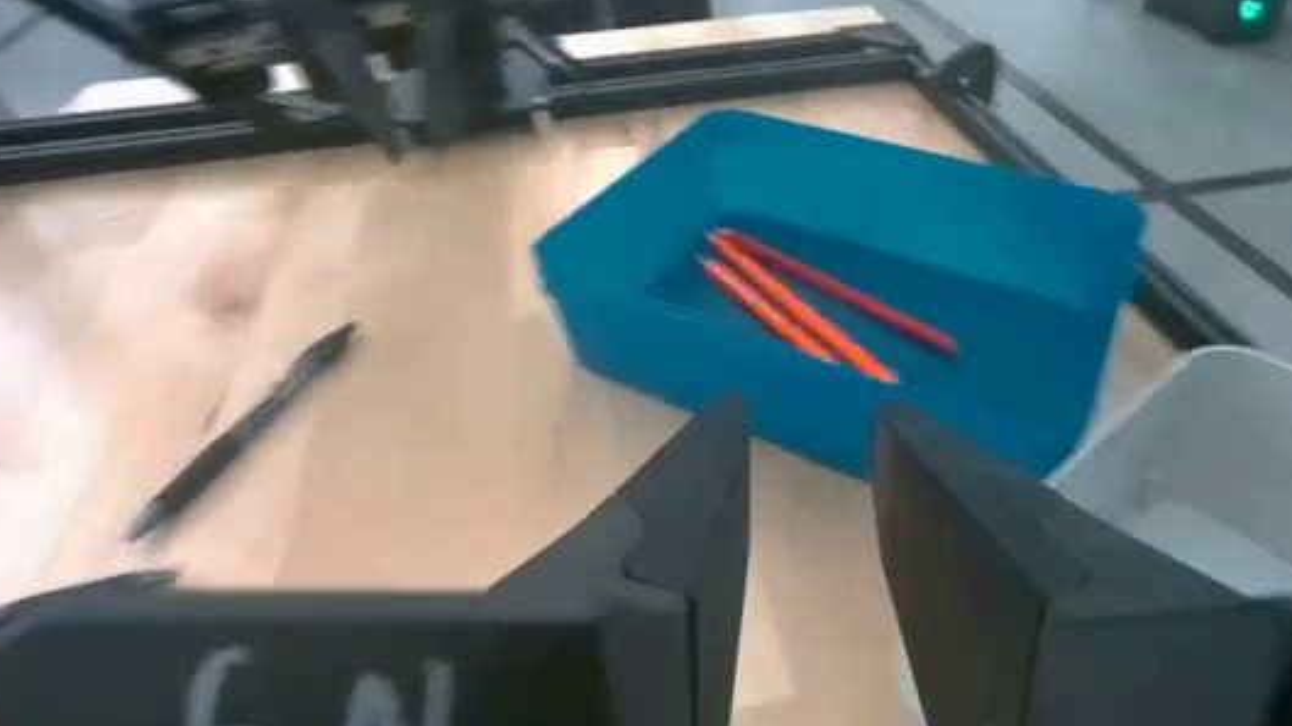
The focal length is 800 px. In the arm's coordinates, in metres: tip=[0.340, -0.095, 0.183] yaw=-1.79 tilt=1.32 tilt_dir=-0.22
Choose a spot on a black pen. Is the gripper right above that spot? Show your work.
Black pen: at (208, 468)
Going straight down, the gripper lands: below the image
Offset right in the image ~ -0.253 m
Offset up in the image ~ 0.169 m
Image right, in the arm's axes = (cos(yaw), sin(yaw)) = (cos(-1.79), sin(-1.79)) = (-0.217, -0.976)
Image up, in the arm's axes = (-sin(yaw), cos(yaw)) = (0.976, -0.217)
Move = offset right * image right + offset up * image up = -0.253 * (-0.217, -0.976) + 0.169 * (0.976, -0.217) = (0.220, 0.210) m
Target = tip + move = (0.340, -0.095) + (0.220, 0.210) = (0.560, 0.115) m
Length of the move = sqrt(0.220**2 + 0.210**2) = 0.304 m
Lined up (within 0.02 m)? 0.304 >= 0.02, so no
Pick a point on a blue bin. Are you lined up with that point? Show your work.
Blue bin: at (995, 250)
Going straight down, the gripper lands: below the image
Offset right in the image ~ 0.130 m
Offset up in the image ~ 0.308 m
Image right, in the arm's axes = (cos(yaw), sin(yaw)) = (cos(-1.79), sin(-1.79)) = (-0.217, -0.976)
Image up, in the arm's axes = (-sin(yaw), cos(yaw)) = (0.976, -0.217)
Move = offset right * image right + offset up * image up = 0.130 * (-0.217, -0.976) + 0.308 * (0.976, -0.217) = (0.272, -0.194) m
Target = tip + move = (0.340, -0.095) + (0.272, -0.194) = (0.612, -0.289) m
Length of the move = sqrt(0.272**2 + (-0.194)**2) = 0.334 m
Lined up (within 0.02 m)? 0.334 >= 0.02, so no
